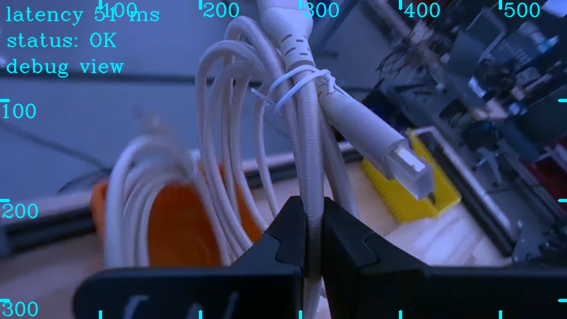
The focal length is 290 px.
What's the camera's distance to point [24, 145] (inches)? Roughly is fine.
39
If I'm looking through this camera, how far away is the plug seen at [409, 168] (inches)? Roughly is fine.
3
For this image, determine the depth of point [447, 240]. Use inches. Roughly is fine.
21
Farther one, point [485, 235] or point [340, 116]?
point [485, 235]
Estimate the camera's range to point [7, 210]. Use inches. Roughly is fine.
8
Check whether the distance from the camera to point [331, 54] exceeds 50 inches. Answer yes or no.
yes
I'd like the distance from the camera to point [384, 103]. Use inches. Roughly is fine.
51
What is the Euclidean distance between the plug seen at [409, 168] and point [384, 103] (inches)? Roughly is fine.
52
